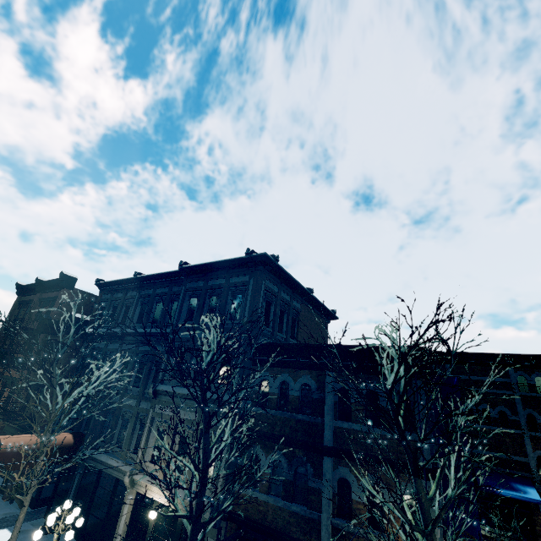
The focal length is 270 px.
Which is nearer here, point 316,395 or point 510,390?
point 316,395

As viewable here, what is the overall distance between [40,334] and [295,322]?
21900 mm

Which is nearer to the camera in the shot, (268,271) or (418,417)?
(418,417)

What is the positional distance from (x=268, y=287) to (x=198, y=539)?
981cm

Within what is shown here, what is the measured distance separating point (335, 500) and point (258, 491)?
9.85 ft

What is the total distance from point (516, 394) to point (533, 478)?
4.96m

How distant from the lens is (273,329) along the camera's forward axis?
48.1 feet

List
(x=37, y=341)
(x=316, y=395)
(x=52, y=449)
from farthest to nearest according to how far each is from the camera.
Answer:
1. (x=52, y=449)
2. (x=37, y=341)
3. (x=316, y=395)

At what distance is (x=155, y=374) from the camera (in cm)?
1546

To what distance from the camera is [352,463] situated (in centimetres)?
910

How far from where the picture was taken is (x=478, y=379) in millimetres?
21031

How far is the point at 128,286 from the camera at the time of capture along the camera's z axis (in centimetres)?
2022

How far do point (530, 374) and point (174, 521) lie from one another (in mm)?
24598

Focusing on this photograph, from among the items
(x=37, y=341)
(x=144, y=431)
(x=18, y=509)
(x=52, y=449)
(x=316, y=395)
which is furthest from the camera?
(x=18, y=509)

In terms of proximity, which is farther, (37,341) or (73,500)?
(73,500)

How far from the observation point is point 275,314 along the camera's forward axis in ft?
49.1

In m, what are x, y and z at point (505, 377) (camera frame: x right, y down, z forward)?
(17.68, 8.03, 20.31)

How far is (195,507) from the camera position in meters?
7.11

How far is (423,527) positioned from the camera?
18.0ft

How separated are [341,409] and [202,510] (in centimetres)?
550

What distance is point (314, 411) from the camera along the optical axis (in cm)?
1037

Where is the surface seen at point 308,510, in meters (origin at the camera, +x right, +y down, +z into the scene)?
(1.27, 8.09, 9.10)

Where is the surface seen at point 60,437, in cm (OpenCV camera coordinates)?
(-1175, 933, 1512)
